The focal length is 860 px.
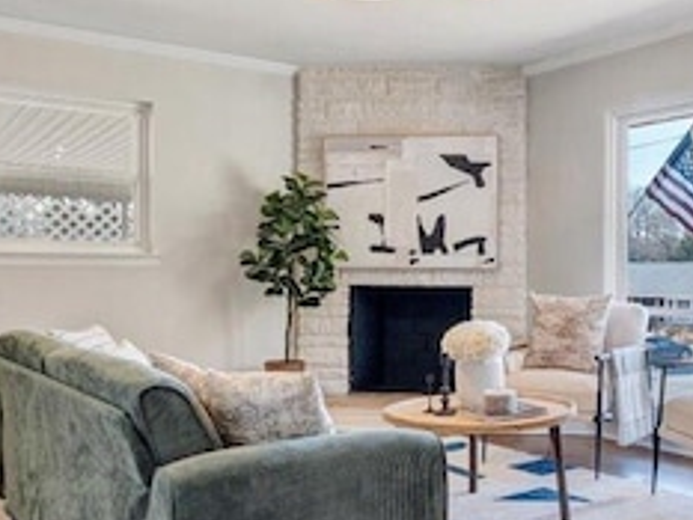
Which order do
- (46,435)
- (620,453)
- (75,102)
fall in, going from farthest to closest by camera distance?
(75,102), (620,453), (46,435)

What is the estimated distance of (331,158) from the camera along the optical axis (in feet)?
20.3

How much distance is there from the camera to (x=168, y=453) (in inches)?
82.5

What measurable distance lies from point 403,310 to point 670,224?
6.92ft

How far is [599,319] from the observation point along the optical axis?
4700 mm

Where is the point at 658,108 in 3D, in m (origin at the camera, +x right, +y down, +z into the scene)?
(1.90, -0.92, 4.93)

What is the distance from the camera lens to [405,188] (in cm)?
602

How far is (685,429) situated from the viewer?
3.42 m

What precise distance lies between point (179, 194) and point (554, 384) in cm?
285

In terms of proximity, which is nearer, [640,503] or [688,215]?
[640,503]

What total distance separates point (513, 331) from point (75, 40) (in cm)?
324

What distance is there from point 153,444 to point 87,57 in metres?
4.11

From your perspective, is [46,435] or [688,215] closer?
[46,435]

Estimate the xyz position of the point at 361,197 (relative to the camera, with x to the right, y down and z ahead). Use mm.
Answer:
(153, -431, 6123)

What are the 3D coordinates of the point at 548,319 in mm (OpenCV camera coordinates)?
(1174, 343, 4786)

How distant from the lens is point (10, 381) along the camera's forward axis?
3262 millimetres

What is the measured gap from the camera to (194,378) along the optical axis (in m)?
2.32

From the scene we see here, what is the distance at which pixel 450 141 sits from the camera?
5.95 meters

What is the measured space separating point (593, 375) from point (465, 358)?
48.9 inches

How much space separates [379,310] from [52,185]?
2204mm

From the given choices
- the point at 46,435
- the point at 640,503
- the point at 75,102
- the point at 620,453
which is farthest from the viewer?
the point at 75,102

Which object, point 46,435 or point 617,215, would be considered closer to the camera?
point 46,435

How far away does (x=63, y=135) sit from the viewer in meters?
5.72
